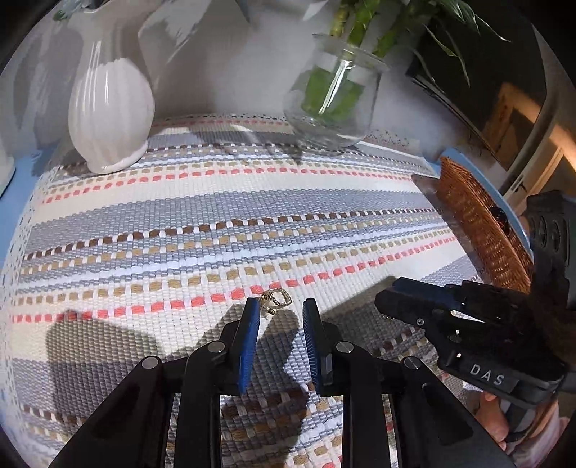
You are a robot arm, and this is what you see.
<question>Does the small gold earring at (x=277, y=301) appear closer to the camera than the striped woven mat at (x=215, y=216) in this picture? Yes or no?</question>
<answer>yes</answer>
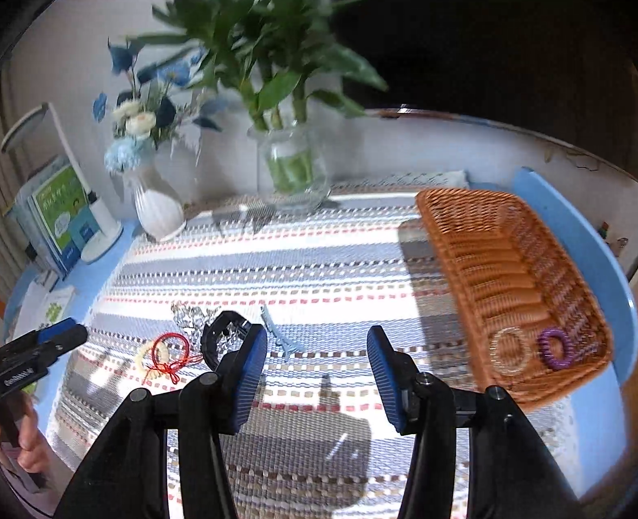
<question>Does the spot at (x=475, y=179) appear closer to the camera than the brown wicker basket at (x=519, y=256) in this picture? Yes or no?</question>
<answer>no</answer>
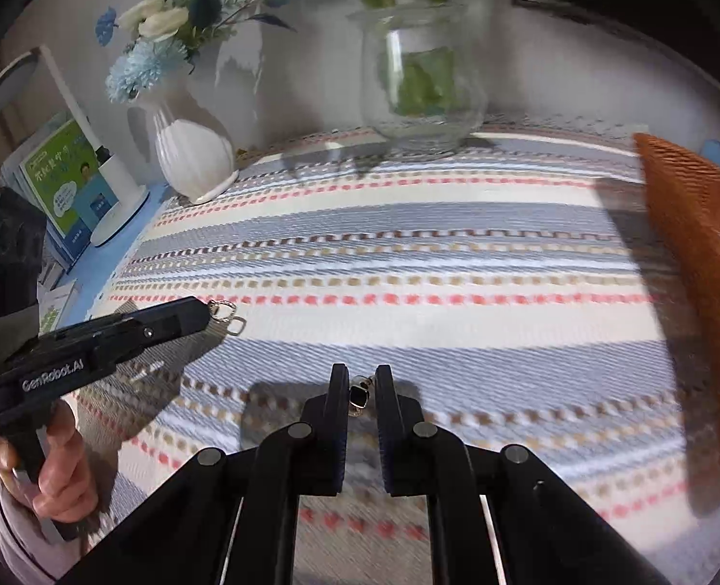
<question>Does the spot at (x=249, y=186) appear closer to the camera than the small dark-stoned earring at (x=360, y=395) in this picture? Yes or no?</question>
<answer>no</answer>
